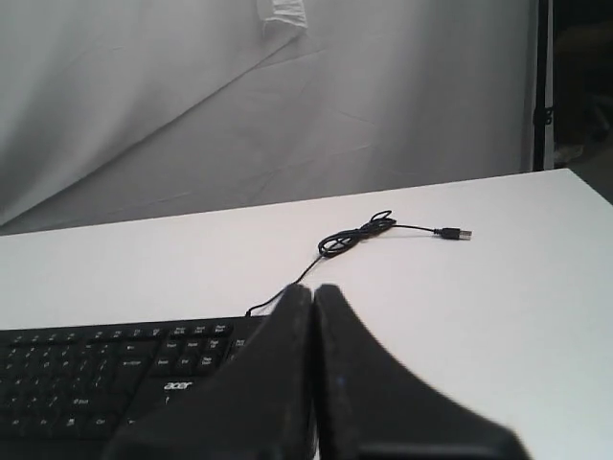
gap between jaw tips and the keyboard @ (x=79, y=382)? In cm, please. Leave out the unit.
34.1
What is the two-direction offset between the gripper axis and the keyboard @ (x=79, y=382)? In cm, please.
18.2 to the left, 19.2 down
